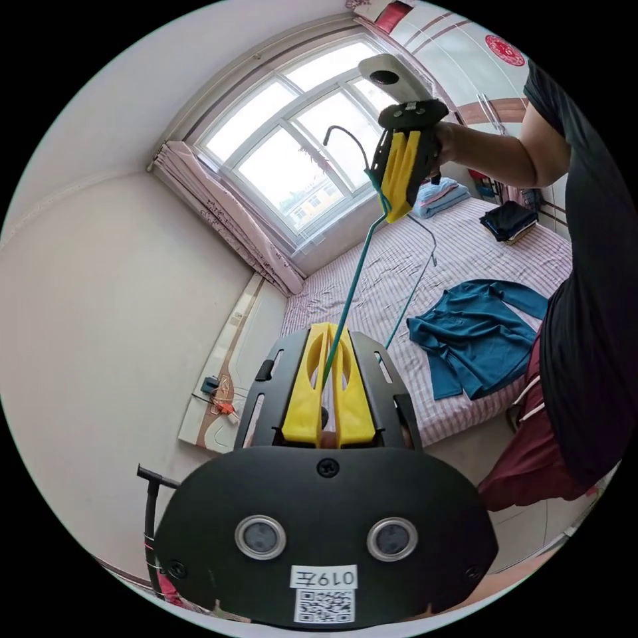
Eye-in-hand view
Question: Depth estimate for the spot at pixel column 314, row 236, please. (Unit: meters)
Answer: 2.831

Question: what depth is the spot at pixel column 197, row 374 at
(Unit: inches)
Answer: 60.8

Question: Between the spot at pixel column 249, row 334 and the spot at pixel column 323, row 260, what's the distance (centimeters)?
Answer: 175.7

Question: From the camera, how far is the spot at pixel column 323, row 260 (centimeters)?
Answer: 307.7

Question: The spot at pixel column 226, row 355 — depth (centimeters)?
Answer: 179.9

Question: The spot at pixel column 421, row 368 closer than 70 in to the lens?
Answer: yes

